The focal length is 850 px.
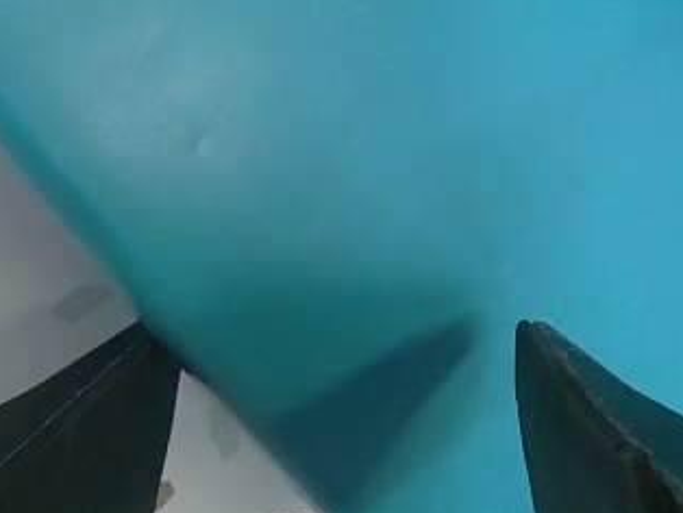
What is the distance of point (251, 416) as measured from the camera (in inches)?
5.49

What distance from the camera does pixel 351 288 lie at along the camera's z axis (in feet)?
0.462

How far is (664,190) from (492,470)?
67 mm

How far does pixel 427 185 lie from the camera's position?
5.65 inches

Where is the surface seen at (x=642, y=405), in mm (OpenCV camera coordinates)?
(36, 18, 100)

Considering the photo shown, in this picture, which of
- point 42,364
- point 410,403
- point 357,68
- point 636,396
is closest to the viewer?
point 636,396

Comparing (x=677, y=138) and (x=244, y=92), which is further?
(x=677, y=138)

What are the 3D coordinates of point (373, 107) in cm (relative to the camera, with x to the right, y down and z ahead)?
(0.5, -2.4, 13.5)

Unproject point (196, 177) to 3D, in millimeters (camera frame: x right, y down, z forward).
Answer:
(-21, -12, 124)

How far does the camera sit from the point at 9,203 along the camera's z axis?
0.571 ft

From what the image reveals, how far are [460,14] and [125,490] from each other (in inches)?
3.53

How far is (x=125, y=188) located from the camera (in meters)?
0.120

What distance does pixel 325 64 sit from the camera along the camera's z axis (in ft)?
0.422

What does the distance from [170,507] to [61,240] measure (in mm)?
70

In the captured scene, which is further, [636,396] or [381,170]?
[381,170]

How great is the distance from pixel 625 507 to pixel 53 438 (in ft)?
0.199

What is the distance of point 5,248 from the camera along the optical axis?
0.577 ft

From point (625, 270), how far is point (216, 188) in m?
0.090

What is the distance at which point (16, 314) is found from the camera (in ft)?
0.589

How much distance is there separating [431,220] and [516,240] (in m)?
0.020

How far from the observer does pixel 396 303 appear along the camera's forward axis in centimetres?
14.6

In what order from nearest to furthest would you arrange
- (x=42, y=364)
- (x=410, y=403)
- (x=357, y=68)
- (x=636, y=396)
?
(x=636, y=396)
(x=357, y=68)
(x=410, y=403)
(x=42, y=364)
